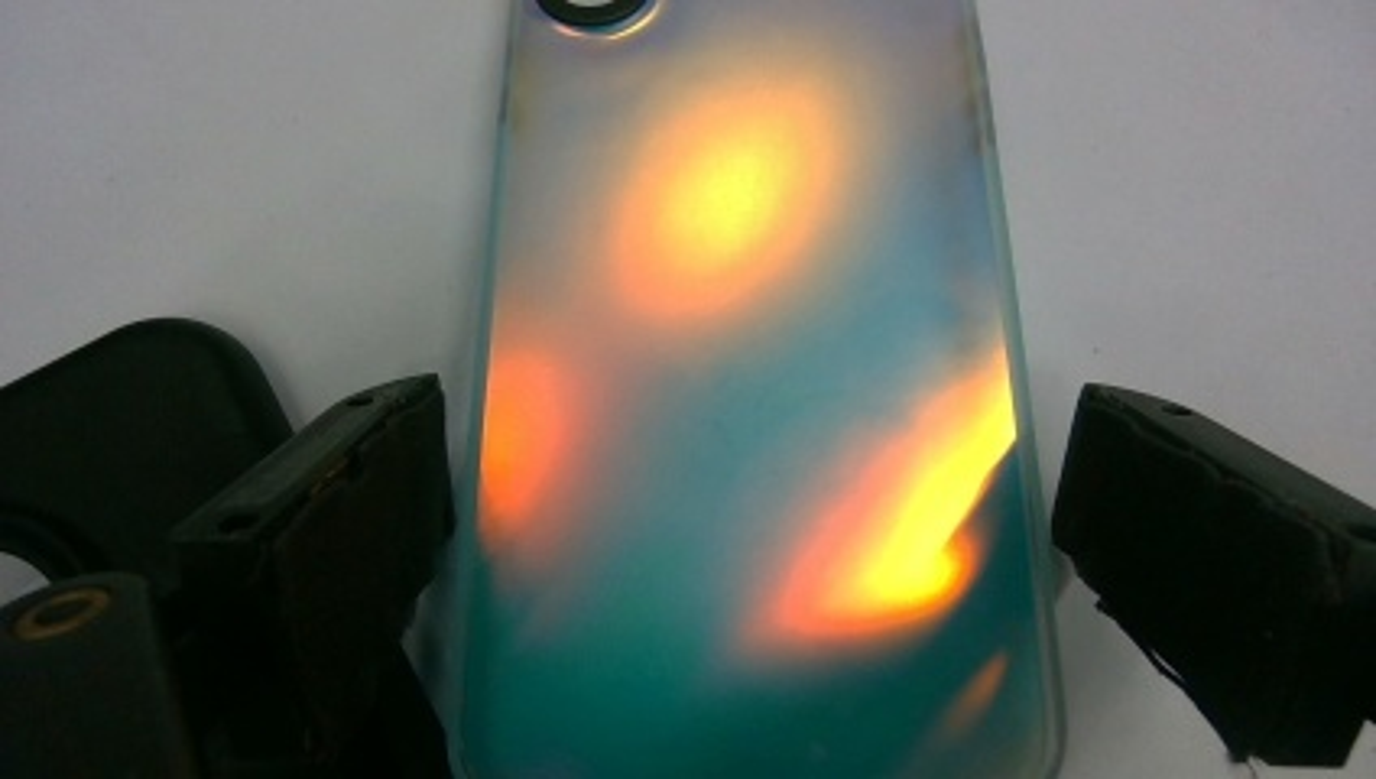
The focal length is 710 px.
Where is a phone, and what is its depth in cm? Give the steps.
Pixel: (748, 423)
Edges: (468, 389), (1027, 389)
Apparent size = 1027 - 468 = 559 px
True size ≈ 8.2 cm
Depth = focal length · true size / apparent size = 710 · 8.2 / 559 = 10.4 cm
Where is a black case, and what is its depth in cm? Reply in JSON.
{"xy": [128, 423], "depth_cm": 8.9}
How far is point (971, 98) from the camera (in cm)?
11.7
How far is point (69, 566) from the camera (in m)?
0.085
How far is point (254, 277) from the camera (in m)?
0.105
